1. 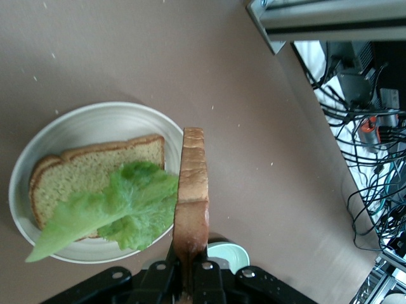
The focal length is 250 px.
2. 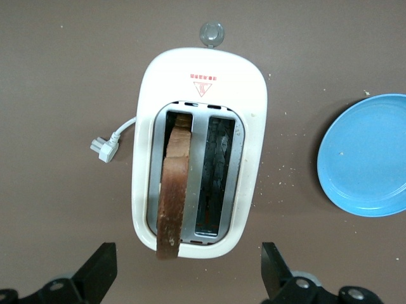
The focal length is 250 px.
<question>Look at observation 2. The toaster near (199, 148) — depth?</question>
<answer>243 mm</answer>
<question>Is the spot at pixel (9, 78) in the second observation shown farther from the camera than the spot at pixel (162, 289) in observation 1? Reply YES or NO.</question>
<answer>YES</answer>
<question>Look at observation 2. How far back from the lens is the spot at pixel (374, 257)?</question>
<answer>448 mm</answer>
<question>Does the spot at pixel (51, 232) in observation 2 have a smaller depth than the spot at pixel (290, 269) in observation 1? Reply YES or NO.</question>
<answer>YES</answer>
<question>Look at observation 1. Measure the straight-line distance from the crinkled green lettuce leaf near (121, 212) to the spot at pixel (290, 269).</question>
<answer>567 mm</answer>
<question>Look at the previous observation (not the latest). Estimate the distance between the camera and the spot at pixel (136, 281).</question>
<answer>112 mm</answer>
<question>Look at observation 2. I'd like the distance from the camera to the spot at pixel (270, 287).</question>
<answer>127 mm</answer>
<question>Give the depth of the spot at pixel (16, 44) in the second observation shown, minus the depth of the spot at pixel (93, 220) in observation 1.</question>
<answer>128 mm</answer>
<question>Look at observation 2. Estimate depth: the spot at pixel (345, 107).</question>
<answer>384 mm</answer>
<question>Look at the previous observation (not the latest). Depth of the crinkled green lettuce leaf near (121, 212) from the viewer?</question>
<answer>258 mm</answer>
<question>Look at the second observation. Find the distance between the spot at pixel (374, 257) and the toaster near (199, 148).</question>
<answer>424 mm</answer>
